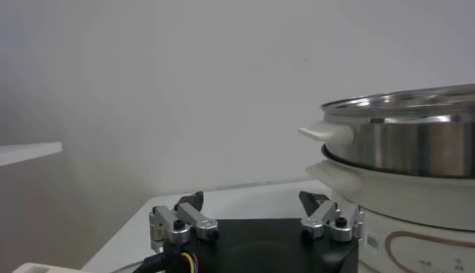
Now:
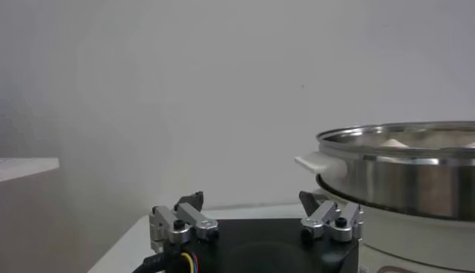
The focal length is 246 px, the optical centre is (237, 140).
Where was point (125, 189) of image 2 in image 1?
[130, 174]
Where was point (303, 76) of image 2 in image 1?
[306, 49]
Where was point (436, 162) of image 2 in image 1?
[448, 118]
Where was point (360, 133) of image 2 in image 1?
[367, 103]
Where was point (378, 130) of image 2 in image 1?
[386, 100]
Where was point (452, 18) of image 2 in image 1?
out of view
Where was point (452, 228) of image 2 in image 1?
[465, 187]
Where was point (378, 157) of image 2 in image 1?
[386, 119]
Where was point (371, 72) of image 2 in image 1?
[376, 41]
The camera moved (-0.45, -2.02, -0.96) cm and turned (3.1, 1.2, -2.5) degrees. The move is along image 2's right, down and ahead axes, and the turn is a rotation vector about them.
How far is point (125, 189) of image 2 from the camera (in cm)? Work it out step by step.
Same point in image 1: (130, 174)
Lens distortion: small
Corrected for the turn = (130, 174) rotated by (-3.1, -1.2, 2.5) degrees = (121, 183)
Parallax in y = 183 - 189 = -6 px, too small to triangulate
Depth by eye ≈ 69.3 cm
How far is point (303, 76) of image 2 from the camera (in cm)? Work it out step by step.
Same point in image 1: (306, 49)
Lens distortion: small
Corrected for the turn = (306, 49) rotated by (-3.1, -1.2, 2.5) degrees = (303, 67)
Parallax in y = 67 - 76 = -9 px, too small to triangulate
Depth by eye ≈ 63.4 cm
